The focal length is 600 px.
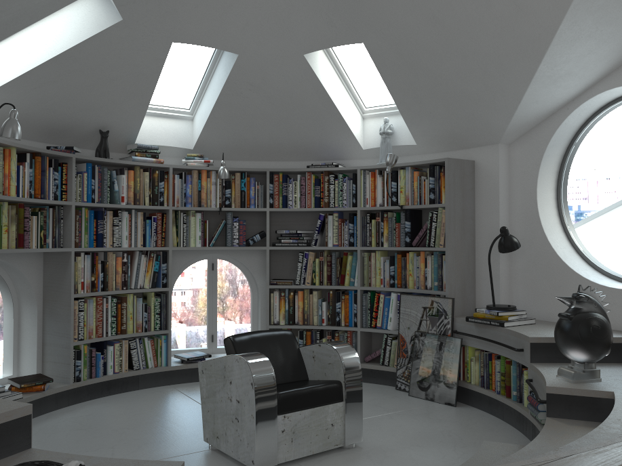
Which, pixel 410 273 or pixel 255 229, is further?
pixel 255 229

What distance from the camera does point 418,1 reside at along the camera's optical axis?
13.4 feet

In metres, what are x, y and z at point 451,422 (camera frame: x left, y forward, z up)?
(-1.03, 4.42, -1.40)

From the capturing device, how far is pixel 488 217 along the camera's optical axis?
5171 mm

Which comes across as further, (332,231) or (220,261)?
(220,261)

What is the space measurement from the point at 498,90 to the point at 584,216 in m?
31.4

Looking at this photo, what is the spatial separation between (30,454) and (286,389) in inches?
63.6

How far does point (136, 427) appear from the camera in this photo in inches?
172

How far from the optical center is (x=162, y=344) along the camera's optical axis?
564cm

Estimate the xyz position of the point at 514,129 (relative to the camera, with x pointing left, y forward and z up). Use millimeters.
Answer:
(-1665, 4868, 852)

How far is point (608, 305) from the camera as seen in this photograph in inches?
172

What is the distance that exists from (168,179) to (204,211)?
1.86 feet

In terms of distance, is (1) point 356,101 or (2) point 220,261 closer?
(1) point 356,101

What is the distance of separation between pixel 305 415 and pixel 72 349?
2.32m

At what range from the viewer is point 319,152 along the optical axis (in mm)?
6113

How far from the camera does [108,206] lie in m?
5.25

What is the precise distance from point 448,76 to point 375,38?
0.64 metres

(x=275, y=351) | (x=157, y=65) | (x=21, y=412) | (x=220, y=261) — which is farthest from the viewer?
(x=220, y=261)

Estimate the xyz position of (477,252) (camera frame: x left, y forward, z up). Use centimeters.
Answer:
(-147, 527, -18)

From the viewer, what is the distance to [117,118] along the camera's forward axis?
17.3ft

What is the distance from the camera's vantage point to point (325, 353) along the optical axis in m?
4.00

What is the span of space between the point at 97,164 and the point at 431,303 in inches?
127

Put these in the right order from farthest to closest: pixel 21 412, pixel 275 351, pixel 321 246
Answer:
pixel 321 246
pixel 275 351
pixel 21 412
